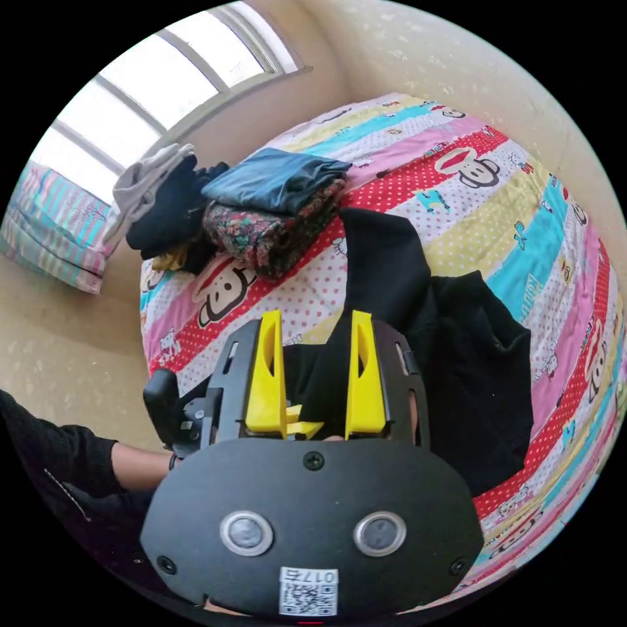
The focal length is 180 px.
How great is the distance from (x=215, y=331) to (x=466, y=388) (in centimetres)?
48.1

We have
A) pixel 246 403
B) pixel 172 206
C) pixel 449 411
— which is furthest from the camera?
pixel 172 206

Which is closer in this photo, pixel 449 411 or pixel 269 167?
pixel 449 411

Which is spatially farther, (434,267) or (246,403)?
(434,267)

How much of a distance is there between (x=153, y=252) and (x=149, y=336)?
27.0cm

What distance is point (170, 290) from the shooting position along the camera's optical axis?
492 mm

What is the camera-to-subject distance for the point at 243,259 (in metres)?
0.311

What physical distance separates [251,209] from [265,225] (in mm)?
67

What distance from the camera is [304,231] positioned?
325 mm

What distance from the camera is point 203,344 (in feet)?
1.260

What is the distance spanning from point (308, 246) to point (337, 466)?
13.79 inches

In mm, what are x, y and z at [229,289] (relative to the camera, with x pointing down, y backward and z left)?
(-69, -390, 187)

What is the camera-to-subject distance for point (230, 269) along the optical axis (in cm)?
40.7

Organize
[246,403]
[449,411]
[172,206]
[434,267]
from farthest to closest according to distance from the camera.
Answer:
[172,206], [434,267], [449,411], [246,403]

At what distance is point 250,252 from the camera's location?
285mm

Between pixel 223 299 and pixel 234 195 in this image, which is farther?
pixel 223 299

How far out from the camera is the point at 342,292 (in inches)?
11.82

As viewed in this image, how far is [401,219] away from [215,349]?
44.5 cm

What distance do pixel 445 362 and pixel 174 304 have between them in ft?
2.190

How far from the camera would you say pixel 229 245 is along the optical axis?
0.313m

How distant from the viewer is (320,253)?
332 mm

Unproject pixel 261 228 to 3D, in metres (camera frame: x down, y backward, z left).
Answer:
(-0.151, -0.274, 0.083)

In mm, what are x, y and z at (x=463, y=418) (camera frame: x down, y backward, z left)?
(143, -188, -222)
